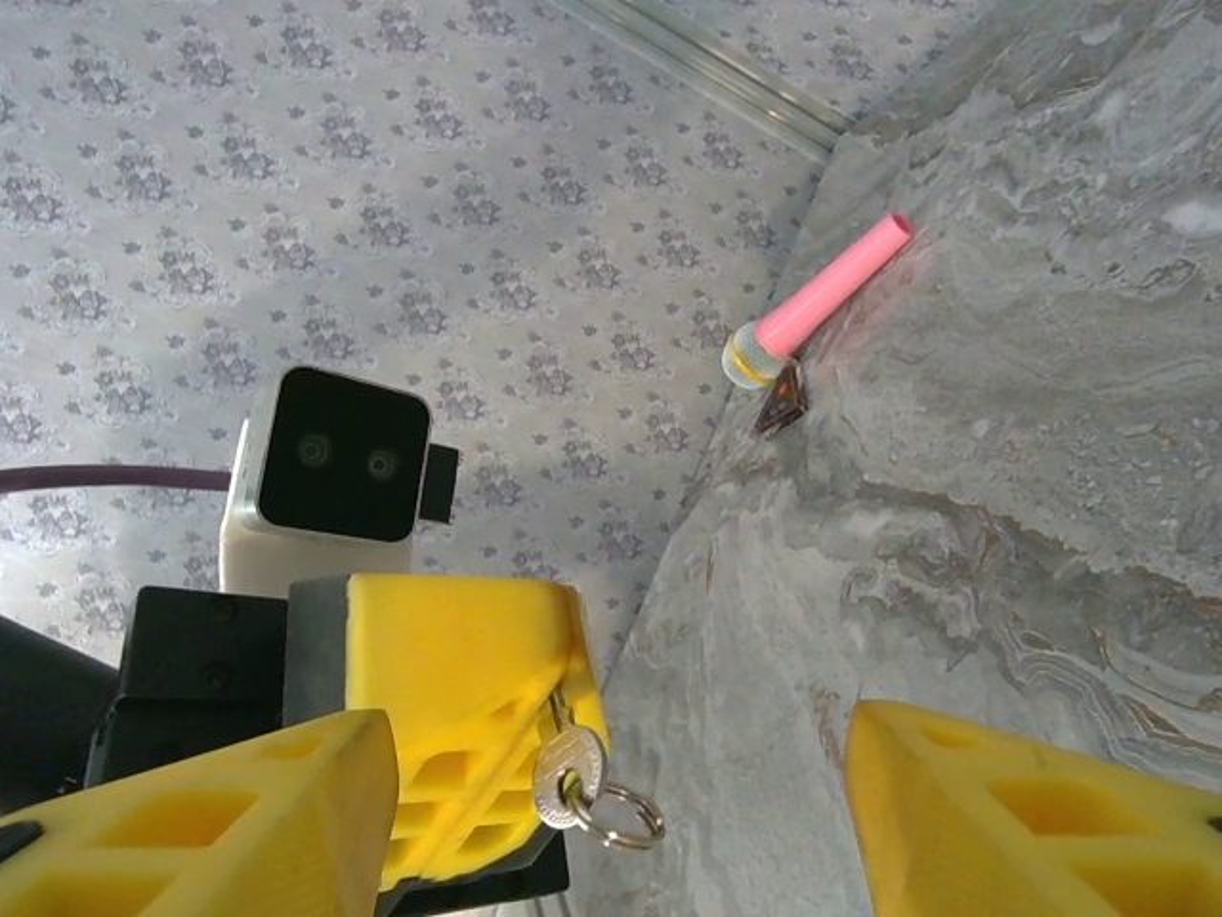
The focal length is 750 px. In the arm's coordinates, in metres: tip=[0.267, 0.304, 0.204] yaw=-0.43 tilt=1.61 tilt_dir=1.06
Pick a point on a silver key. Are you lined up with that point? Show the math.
Silver key: pixel (573, 780)
Where the gripper would land if it went straight down: right of the picture
Offset right in the picture ≈ -0.020 m
Offset up in the picture ≈ 0.013 m
Picture right, in the arm's axes = (cos(yaw), sin(yaw)) = (cos(-0.43), sin(-0.43)) = (0.909, -0.417)
Picture up, in the arm's axes = (-sin(yaw), cos(yaw)) = (0.417, 0.909)
Move = offset right × picture right + offset up × picture up = -0.020 × (0.909, -0.417) + 0.013 × (0.417, 0.909) = (-0.013, 0.020) m
New position = tip + move = (0.267, 0.304) + (-0.013, 0.020) = (0.254, 0.324) m
Distance to move = √((-0.013)² + 0.020²) = 0.024 m
Lined up (within 0.02 m)? 0.024 ≥ 0.02, so no
